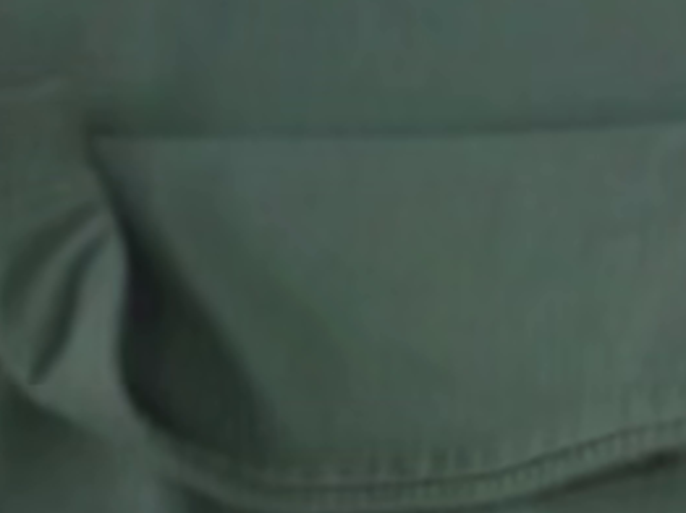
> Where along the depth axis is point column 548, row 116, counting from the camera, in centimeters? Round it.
Depth: 28 centimeters.
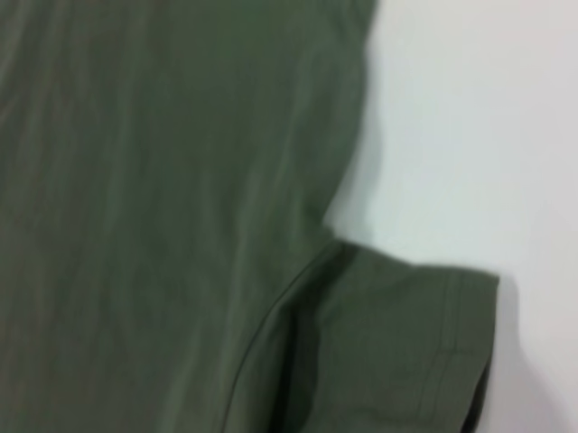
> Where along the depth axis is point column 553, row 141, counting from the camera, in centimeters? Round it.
Depth: 25 centimeters.
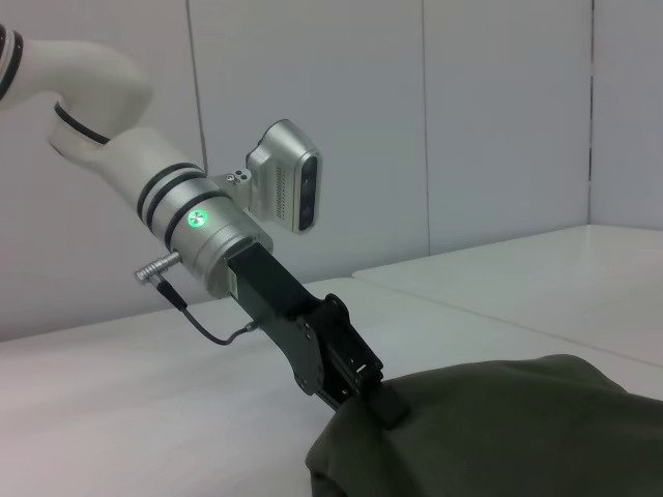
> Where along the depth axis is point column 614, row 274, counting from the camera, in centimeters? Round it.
Depth: 86 centimeters.
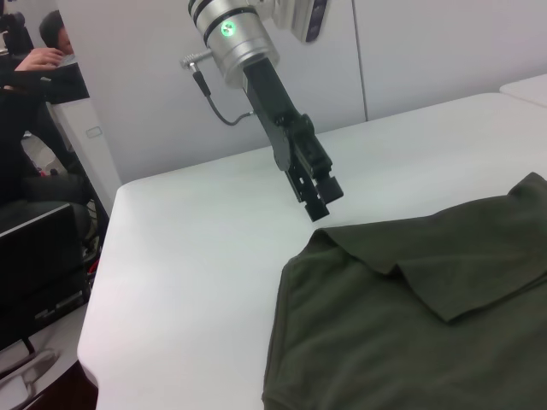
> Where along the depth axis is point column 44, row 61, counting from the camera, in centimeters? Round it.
Depth: 167 centimeters.
